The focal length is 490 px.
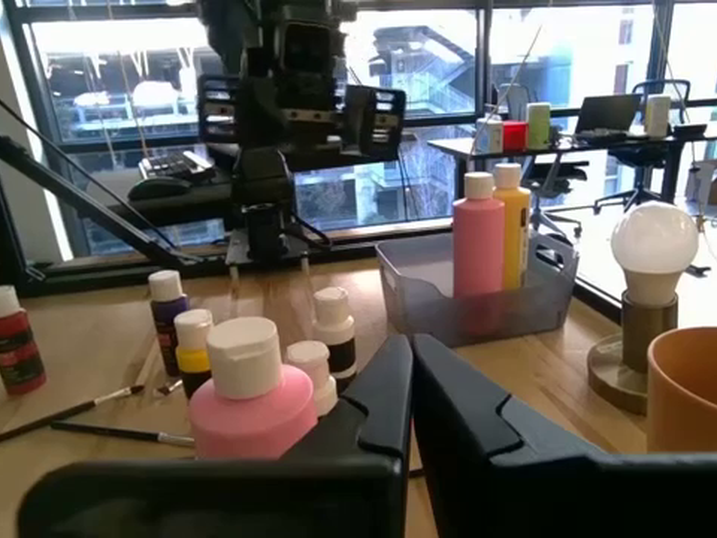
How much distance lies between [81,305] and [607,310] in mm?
670

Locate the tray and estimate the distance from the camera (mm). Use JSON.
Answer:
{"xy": [472, 305], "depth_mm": 479}

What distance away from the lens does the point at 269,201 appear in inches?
28.58

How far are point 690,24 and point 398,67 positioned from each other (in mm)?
2285

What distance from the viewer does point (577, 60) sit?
3504 mm

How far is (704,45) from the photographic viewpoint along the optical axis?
364.7 centimetres

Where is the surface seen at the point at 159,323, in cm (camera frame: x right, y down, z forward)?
(-18.8, 5.2, 46.2)

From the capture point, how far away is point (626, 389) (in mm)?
375

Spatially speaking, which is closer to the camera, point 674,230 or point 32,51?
point 674,230

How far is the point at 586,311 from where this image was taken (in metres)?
0.551

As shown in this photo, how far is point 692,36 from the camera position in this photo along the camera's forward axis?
3.613 meters

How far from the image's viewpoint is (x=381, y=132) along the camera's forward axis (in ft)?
1.513

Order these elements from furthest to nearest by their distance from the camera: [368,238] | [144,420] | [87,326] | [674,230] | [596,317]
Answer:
[368,238]
[87,326]
[596,317]
[144,420]
[674,230]

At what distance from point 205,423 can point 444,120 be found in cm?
362.7

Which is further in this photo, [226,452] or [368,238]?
[368,238]

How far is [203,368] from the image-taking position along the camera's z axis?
1.213 feet

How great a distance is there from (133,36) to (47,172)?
10.431ft

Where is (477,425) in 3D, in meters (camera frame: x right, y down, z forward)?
(0.016, 0.021, 0.066)
